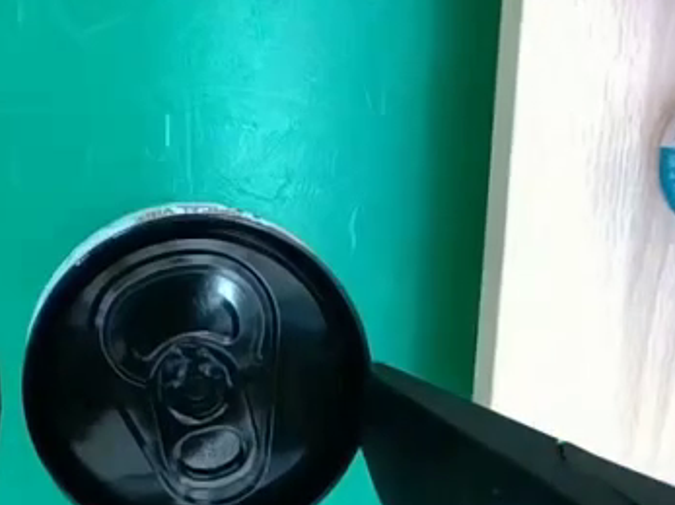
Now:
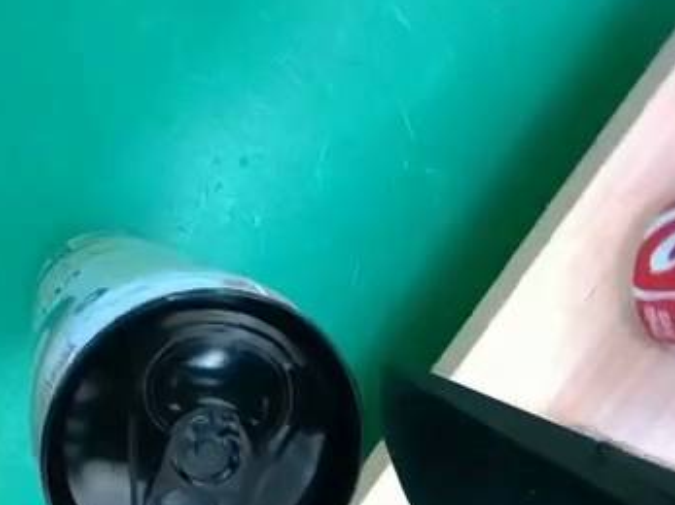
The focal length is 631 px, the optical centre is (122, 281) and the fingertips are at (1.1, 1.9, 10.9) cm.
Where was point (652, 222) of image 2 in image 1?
out of view
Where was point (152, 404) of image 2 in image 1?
[117, 356]
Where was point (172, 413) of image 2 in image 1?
[144, 358]
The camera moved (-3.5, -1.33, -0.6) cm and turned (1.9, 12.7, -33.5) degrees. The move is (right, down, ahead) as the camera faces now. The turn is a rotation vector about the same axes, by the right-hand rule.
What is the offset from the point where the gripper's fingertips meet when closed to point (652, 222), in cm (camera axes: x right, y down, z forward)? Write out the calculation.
Match in image 1: out of view, so can't triangulate
Depth by eye ≈ 22.9 cm
Right of the camera ≈ 19.5 cm
Down from the camera ≈ -2.2 cm
Offset = (right, down, depth) - fingertips = (19.5, -2.2, 22.9) - (1.1, 1.9, 10.9) = (18.4, -4.1, 12.0) cm
Between the fingers? no
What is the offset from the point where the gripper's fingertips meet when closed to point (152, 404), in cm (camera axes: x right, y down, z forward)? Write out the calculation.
Match in image 1: (117, 356)
Lens distortion: small
Without the rotation = (117, 356) rotated by (-1.9, -12.7, 33.5) degrees = (-67, 322)
Disparity in x = -67 - 152 = -219 px
Pixels from centre = -67 - 122 = -189 px
Depth = (focal length · move right - pixels from centre · move ahead) / disparity = (631 · (-3.5) - (-189) · (-0.6)) / (-219) = (-2208.5 - 113.4) / (-219) = -2321.9 / (-219) = 10.6 cm
Right of the camera = (x - centre x) · depth / focal length = (152 - 122) · 10.6 / 631 = 0.5 cm
Down from the camera = (y - centre y) · depth / focal length = (404 - 281) · 10.6 / 631 = 2.1 cm
Offset = (right, down, depth) - fingertips = (0.5, 2.1, 10.6) - (1.1, 1.9, 10.9) = (-0.6, 0.2, -0.3) cm
Between the fingers? yes
